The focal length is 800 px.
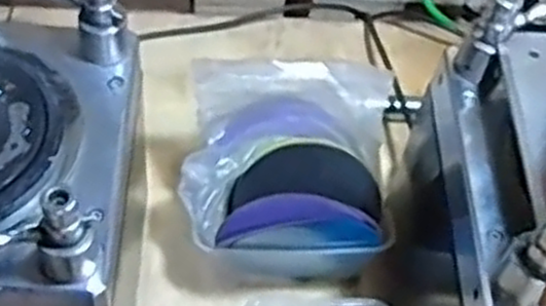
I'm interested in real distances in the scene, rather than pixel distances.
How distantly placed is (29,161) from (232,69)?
26.8 cm

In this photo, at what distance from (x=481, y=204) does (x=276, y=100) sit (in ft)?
0.837

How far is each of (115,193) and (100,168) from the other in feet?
0.063

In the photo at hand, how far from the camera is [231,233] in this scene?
649mm

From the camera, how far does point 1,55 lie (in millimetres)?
520

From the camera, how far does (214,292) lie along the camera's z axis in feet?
2.408

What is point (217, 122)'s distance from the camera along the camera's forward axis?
27.77 inches

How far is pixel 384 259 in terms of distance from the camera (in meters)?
0.735

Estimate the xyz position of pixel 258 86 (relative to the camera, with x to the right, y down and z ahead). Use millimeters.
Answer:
(-14, -58, 707)

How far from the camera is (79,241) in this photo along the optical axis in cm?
42.9

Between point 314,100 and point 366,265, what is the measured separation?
0.158 m

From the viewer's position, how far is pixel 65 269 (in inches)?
17.60

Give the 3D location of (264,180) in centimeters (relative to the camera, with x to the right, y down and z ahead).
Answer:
(-0.8, 2.3, 68.5)

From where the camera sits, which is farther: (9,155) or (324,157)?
(324,157)

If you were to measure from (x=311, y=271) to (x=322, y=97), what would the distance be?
0.517 feet

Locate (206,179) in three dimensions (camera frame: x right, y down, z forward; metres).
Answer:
(-0.058, 0.023, 0.681)

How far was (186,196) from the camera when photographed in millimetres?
681

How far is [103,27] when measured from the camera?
0.536 meters

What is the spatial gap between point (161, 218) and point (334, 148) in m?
0.191
